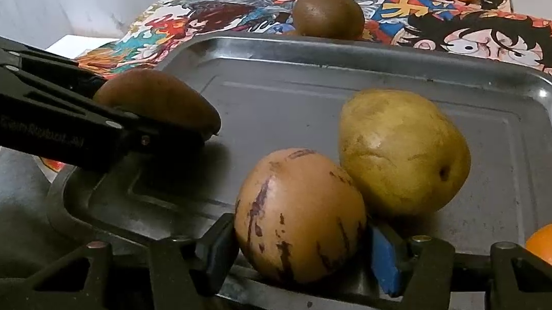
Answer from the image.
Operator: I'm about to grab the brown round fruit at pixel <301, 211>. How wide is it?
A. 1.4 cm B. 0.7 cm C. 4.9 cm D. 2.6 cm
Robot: C
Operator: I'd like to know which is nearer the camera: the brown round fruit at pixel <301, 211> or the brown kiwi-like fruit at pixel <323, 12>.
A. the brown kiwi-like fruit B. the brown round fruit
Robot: B
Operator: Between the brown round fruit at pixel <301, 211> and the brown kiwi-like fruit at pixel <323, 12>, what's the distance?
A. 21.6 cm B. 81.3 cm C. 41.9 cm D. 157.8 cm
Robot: A
